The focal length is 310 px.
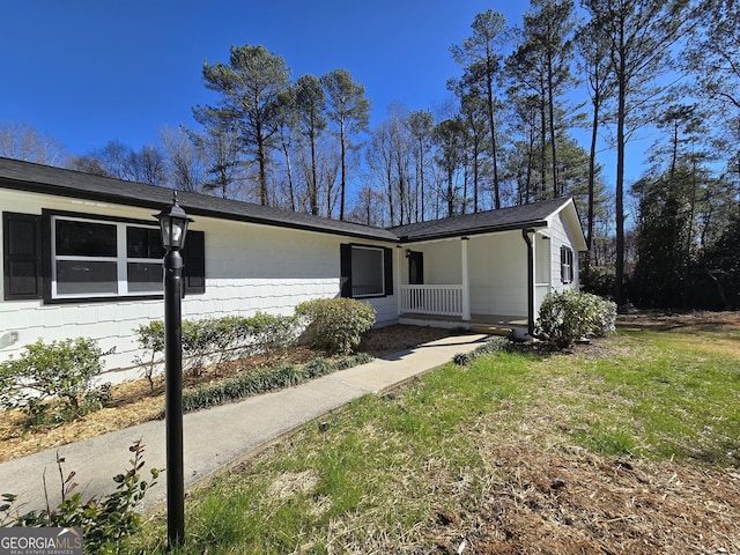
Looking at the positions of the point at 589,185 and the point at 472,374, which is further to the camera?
the point at 589,185

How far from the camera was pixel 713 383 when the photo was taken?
4.71 m

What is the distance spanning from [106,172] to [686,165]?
30.9 meters

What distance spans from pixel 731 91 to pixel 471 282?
1442 centimetres

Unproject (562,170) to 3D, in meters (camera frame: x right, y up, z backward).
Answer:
(11.55, 6.42, -18.59)

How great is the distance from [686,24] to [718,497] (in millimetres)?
19172

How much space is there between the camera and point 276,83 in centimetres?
1609

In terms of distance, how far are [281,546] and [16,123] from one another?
23.1 metres

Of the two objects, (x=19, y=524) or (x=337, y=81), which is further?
(x=337, y=81)

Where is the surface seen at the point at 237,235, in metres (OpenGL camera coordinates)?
(-2.72, 0.87, -6.36)

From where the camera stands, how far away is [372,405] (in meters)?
3.96

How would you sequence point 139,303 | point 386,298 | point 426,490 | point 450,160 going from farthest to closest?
point 450,160
point 386,298
point 139,303
point 426,490

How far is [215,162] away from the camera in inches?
661

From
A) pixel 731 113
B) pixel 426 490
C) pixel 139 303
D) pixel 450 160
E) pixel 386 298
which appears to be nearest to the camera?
pixel 426 490

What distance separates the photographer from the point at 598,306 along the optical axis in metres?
7.37

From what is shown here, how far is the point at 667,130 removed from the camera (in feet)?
50.0

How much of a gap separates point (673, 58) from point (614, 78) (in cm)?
208

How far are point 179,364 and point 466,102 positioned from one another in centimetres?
2137

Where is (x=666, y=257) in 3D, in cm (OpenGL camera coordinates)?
(1312, 89, -1371)

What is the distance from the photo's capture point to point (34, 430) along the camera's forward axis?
3.33m

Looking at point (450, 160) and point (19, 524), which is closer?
point (19, 524)

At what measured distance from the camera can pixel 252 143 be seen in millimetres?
16656

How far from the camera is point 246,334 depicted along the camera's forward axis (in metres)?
5.66
